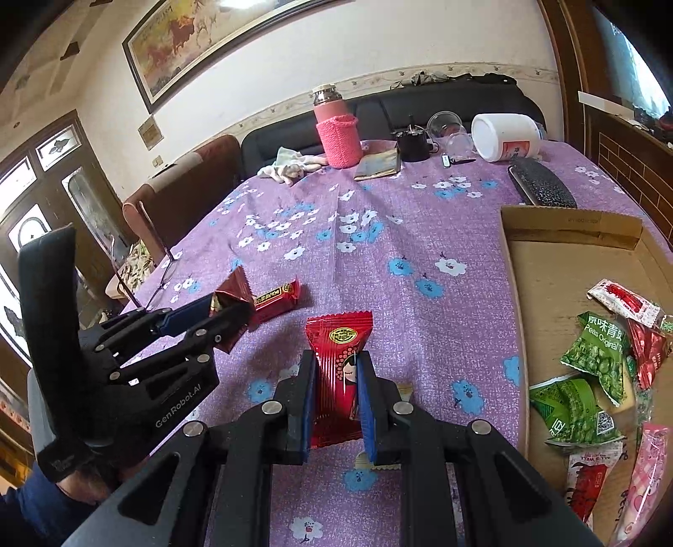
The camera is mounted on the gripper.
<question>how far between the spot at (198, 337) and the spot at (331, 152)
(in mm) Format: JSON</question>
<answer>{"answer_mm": 472}</answer>
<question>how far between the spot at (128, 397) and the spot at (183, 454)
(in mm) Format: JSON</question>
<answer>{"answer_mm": 66}</answer>
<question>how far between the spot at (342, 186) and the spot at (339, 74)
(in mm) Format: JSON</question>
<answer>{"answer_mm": 1385}</answer>
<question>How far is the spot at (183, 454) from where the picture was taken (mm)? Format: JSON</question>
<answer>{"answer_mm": 52}</answer>
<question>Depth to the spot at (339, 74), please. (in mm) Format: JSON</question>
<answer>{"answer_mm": 1171}</answer>
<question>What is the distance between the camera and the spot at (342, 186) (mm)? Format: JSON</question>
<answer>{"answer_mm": 401}</answer>
